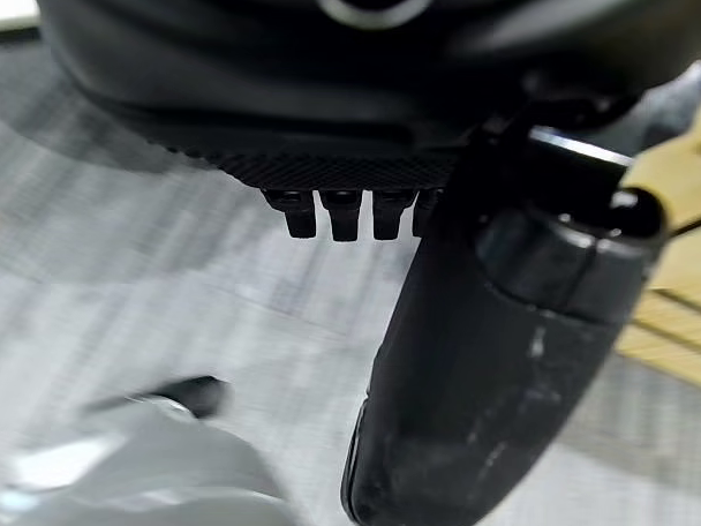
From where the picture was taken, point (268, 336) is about 60 cm away.
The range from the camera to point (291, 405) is 57 cm.
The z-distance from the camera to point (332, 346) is 61 cm.
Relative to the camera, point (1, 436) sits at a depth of 49 cm.
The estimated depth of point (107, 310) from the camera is 57 cm.
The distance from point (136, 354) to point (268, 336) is 20 cm.
